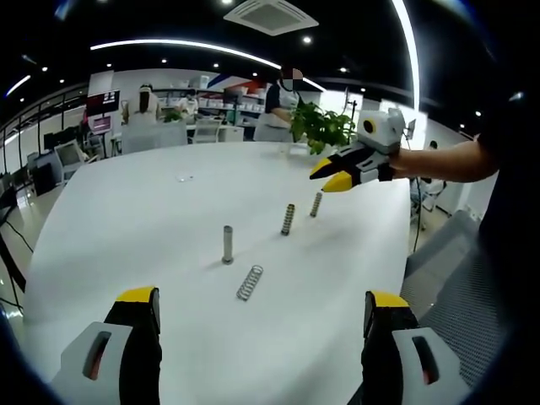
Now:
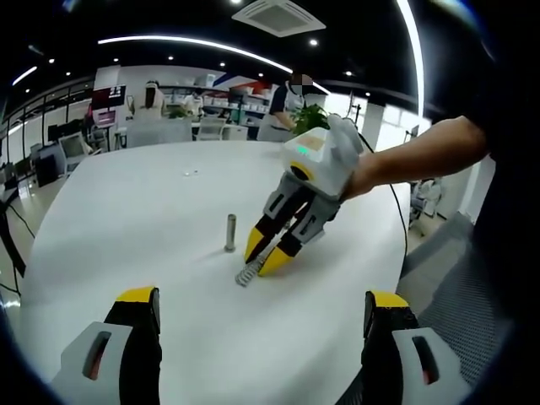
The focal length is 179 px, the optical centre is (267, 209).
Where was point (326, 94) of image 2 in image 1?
[321, 92]
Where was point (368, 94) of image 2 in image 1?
[363, 89]
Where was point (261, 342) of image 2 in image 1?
[262, 352]
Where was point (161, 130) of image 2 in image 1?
[156, 134]
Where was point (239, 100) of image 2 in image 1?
[234, 101]
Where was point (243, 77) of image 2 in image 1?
[237, 77]
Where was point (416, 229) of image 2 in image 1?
[416, 224]
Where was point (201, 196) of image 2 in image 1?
[197, 202]
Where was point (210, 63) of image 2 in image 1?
[204, 65]
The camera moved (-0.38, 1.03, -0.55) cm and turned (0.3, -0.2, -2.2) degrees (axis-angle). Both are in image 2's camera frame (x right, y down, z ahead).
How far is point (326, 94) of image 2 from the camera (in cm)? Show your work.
Same point in image 1: (321, 92)
Lens distortion: too large to triangulate
Depth by eye: about 472.1 cm
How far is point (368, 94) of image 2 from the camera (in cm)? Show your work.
Same point in image 1: (363, 89)
Lens distortion: too large to triangulate
Depth by eye: about 382.9 cm
